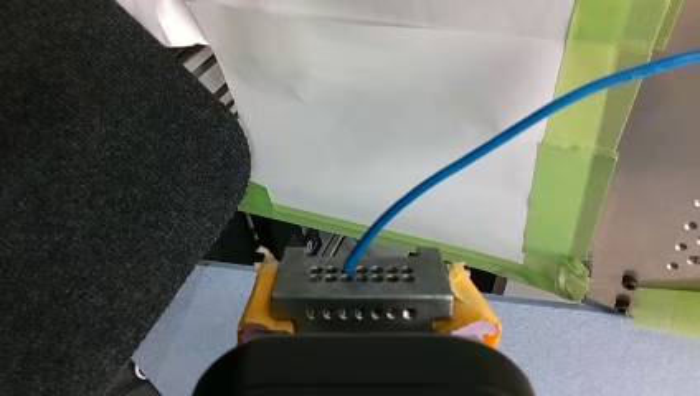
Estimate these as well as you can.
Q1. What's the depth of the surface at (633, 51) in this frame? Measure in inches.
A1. Depth: 9.4 inches.

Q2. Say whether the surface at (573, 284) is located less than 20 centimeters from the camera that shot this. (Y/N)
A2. N

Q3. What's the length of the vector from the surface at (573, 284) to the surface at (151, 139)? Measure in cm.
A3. Looks like 33.8 centimeters.

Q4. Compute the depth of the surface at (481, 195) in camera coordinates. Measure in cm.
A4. Estimated at 35.4 centimeters.

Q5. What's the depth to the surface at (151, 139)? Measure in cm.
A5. That's 38.2 centimeters.

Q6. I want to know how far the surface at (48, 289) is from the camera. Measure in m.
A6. 0.328 meters.

